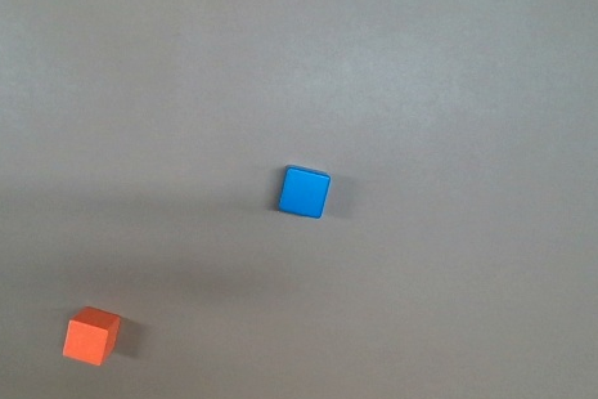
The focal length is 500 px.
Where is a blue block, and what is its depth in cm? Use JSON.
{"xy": [305, 192], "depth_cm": 55.9}
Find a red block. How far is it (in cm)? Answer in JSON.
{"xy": [93, 328], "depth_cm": 60.6}
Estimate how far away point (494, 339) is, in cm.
63.1
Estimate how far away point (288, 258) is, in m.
0.624
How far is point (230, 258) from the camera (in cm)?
62.8
